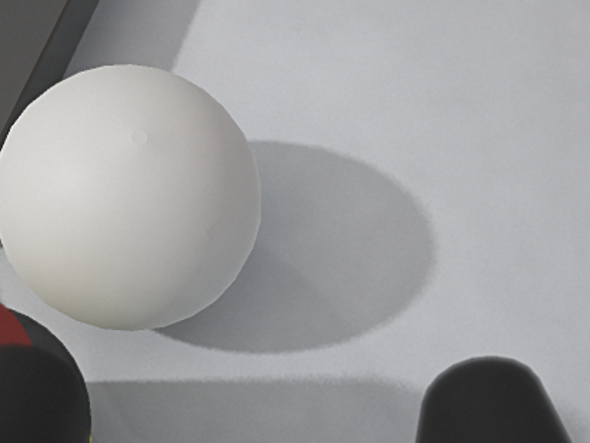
Does the spot at pixel (365, 305) sit on the left-hand side of the gripper in this picture? True or false?
false
Side offset from my fingertips to the ball? I need it in metres.
left: 0.029 metres
Along the approach axis, how far is the ball ahead of the jaws? I need it in metres.
~0.091 metres
Estimate the camera's range to the spot at pixel (365, 305). I need it in metres.
~0.239 metres
